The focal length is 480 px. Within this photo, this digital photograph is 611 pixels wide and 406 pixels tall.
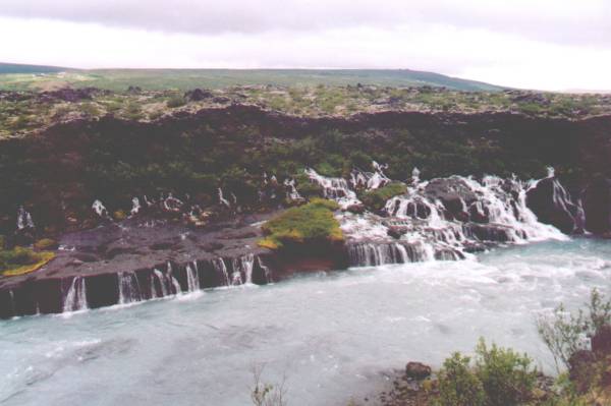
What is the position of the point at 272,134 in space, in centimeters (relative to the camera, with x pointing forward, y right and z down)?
(5138, -352, -726)

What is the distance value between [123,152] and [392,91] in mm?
43225

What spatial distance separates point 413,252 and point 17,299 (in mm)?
25088

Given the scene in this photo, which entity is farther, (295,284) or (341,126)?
(341,126)

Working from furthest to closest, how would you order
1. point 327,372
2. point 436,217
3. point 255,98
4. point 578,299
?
point 255,98, point 436,217, point 578,299, point 327,372

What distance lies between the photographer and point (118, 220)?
38.5 metres

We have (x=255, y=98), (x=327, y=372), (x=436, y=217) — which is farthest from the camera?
(x=255, y=98)

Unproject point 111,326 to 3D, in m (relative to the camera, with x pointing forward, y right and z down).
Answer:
(25.61, -10.29, 6.53)

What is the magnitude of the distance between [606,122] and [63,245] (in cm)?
5121

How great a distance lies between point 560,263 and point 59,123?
137 ft

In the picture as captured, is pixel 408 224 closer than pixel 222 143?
Yes

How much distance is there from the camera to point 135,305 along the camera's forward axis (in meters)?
28.5

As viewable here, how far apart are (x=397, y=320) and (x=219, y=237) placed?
1571cm

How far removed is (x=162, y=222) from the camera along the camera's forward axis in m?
38.8

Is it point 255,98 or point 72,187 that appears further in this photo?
point 255,98

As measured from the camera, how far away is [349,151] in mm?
51312

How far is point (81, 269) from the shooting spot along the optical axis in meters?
29.3

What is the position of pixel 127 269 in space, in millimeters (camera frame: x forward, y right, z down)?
(29438, -10830, 4034)

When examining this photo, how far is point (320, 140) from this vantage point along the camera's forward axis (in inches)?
2035

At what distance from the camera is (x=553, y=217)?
43.1 metres

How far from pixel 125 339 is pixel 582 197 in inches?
1583

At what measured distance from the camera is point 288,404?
18.1 metres

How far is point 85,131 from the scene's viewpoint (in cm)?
4297
